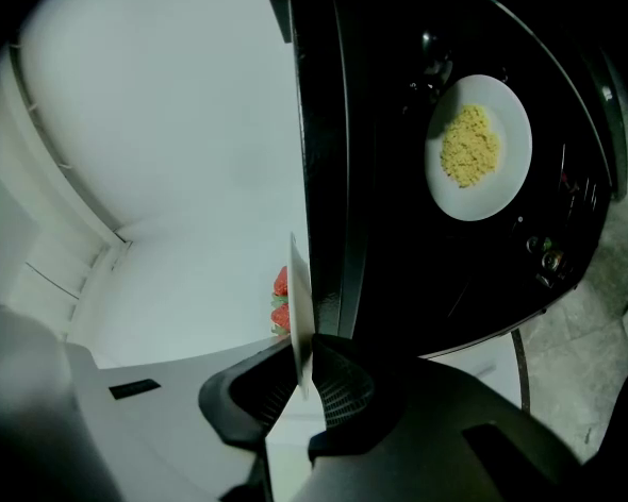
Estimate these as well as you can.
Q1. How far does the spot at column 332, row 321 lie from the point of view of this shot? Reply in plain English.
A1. Depth: 126 millimetres.

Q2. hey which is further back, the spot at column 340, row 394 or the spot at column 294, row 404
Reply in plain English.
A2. The spot at column 294, row 404, I'd say.

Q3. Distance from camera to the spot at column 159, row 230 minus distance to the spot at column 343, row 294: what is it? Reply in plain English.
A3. About 792 millimetres further away.

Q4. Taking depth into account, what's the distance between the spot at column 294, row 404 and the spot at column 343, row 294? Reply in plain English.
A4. I'd say 583 millimetres.

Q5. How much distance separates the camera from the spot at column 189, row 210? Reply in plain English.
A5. Depth: 808 millimetres.

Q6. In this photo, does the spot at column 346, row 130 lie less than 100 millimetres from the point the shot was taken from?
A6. yes

